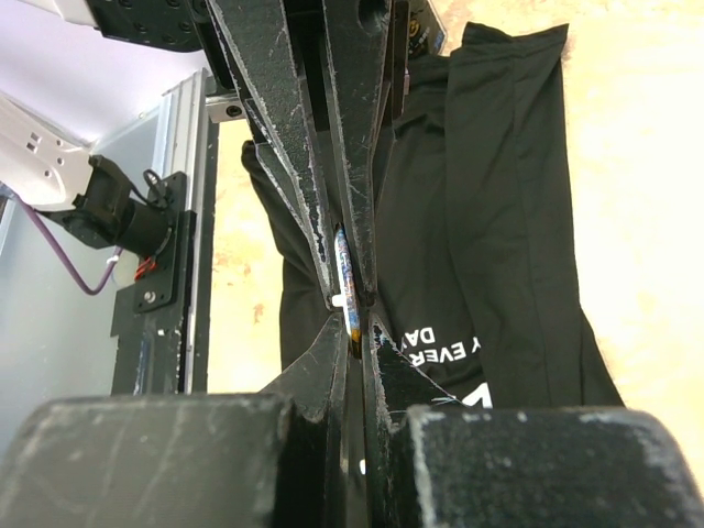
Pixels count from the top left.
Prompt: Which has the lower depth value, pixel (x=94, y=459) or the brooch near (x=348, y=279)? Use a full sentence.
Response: Between pixel (x=94, y=459) and the brooch near (x=348, y=279), the one more in the foreground is pixel (x=94, y=459).

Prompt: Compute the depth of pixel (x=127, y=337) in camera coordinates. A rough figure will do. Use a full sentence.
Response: Pixel (x=127, y=337) sits 0.54 metres from the camera.

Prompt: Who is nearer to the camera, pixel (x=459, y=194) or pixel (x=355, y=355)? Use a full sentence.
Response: Of the two, pixel (x=459, y=194) and pixel (x=355, y=355), the one nearest the camera is pixel (x=355, y=355).

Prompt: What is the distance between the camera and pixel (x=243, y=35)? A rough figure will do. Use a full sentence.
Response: The estimated depth of pixel (x=243, y=35) from the camera is 0.11 metres.

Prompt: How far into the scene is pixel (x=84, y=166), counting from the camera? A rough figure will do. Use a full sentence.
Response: Pixel (x=84, y=166) appears at a camera distance of 0.44 metres.

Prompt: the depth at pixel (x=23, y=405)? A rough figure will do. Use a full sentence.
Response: From where the picture was taken, pixel (x=23, y=405) is about 0.60 metres away.

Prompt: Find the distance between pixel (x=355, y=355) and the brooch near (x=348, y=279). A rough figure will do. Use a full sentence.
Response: In the real scene, pixel (x=355, y=355) and the brooch near (x=348, y=279) are separated by 0.02 metres, point to point.

